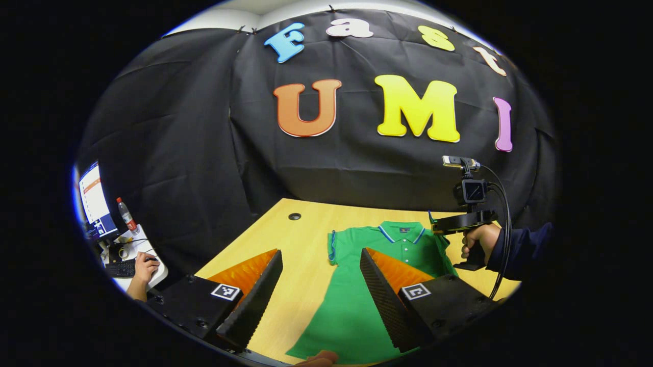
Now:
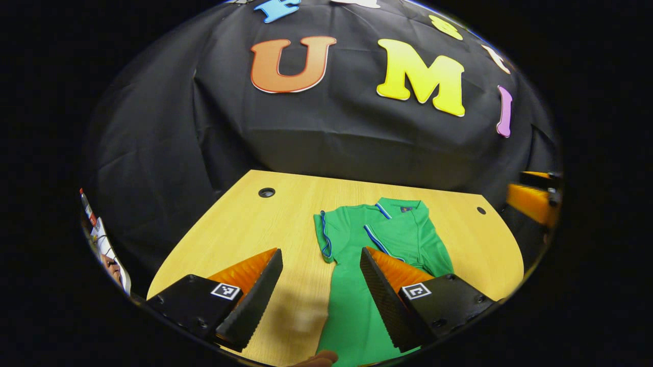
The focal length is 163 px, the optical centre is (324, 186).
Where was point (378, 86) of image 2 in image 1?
[379, 127]
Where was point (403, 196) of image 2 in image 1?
[404, 219]
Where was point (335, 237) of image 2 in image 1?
[341, 248]
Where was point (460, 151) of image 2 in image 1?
[458, 175]
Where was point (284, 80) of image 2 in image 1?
[305, 125]
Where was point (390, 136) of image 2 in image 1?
[391, 169]
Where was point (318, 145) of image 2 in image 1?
[335, 179]
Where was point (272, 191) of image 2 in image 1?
[299, 216]
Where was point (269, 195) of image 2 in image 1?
[296, 219]
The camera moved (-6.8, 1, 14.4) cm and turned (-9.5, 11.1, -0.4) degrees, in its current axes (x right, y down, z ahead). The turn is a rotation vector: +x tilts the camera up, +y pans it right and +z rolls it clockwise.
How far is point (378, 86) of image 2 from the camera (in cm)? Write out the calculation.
In image 1: (379, 127)
Lens distortion: too large to triangulate
Estimated depth ≈ 41.5 cm
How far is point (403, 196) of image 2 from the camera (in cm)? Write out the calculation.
In image 1: (404, 219)
Lens distortion: too large to triangulate
Estimated depth ≈ 52.1 cm
